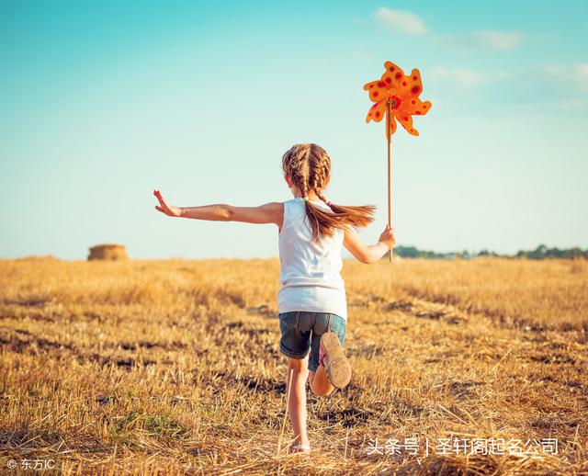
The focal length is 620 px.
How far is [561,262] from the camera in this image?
26141 mm

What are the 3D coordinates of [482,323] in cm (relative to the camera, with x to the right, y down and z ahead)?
(343, 156, 1127)

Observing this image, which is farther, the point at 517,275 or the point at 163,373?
the point at 517,275

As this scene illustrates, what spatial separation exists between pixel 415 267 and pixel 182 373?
16500mm

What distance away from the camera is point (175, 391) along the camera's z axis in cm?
606

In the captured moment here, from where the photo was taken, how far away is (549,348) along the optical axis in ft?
29.3

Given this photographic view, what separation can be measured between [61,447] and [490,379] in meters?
4.49

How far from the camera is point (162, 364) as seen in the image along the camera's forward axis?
751 centimetres

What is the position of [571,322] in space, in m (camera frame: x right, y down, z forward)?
(4.92, 1.49, 11.03)

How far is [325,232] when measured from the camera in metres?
4.06

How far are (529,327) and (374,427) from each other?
675cm

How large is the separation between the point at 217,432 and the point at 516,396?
10.0 ft

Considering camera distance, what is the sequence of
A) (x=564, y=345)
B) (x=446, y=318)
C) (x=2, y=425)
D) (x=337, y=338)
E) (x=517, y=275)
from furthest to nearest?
(x=517, y=275), (x=446, y=318), (x=564, y=345), (x=2, y=425), (x=337, y=338)

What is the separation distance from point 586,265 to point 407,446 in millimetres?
20996

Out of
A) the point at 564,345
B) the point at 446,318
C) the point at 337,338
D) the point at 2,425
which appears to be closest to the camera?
the point at 337,338

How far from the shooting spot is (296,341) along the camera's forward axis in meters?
4.11

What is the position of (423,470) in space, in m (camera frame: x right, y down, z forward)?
(0.73, 1.32, 3.51)

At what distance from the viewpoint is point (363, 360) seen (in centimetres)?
740

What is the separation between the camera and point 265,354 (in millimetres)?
8305

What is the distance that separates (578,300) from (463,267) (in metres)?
9.18

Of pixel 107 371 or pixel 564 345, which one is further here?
pixel 564 345

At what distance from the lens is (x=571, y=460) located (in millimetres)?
3768

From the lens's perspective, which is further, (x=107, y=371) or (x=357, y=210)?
(x=107, y=371)
